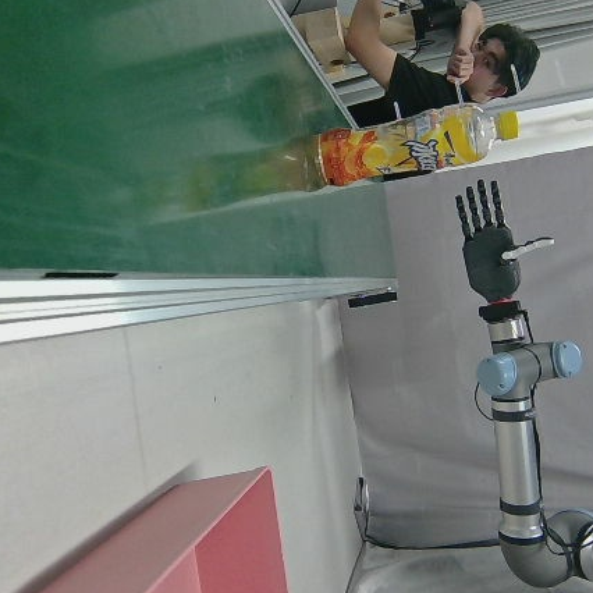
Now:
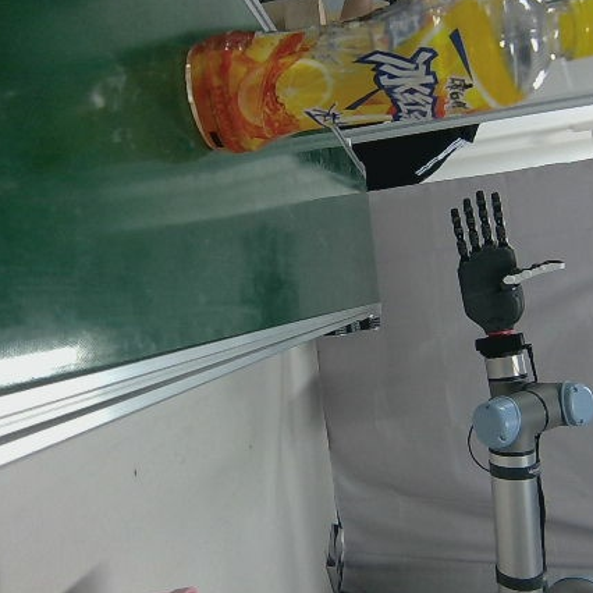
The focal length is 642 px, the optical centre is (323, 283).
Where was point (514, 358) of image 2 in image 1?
[512, 323]
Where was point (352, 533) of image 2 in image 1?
[376, 486]
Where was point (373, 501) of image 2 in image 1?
[394, 457]
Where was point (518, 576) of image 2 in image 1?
[518, 504]
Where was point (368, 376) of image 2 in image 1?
[387, 346]
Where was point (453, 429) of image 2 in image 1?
[463, 391]
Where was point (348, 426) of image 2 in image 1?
[370, 391]
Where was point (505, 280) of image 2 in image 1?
[504, 256]
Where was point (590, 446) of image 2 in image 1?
[586, 403]
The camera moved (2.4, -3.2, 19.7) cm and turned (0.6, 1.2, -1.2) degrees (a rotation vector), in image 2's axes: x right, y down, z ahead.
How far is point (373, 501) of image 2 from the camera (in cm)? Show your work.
Match in image 1: (394, 457)
Lens distortion: small
With the camera's turn undone = (394, 457) rotated by (-0.6, -1.2, 1.2) degrees = (377, 465)
Parallax in y = 465 - 501 = -36 px
Pixels from centre = 465 - 283 = 182 px
Depth = (focal length · move down - pixels from centre · move ahead) / parallax = (642 · (-3.2) - 182 · 19.7) / (-36) = (-2054.4 - 3585.4) / (-36) = -5639.8 / (-36) = 156.7 cm
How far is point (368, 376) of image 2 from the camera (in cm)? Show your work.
Match in image 1: (387, 346)
Lens distortion: small
With the camera's turn undone = (387, 346) rotated by (-0.6, -1.2, 1.2) degrees = (372, 354)
Parallax in y = 354 - 376 = -22 px
Pixels from centre = 354 - 283 = 71 px
Depth = (focal length · move down - pixels from centre · move ahead) / parallax = (642 · (-3.2) - 71 · 19.7) / (-22) = (-2054.4 - 1398.7) / (-22) = -3453.1 / (-22) = 157.0 cm
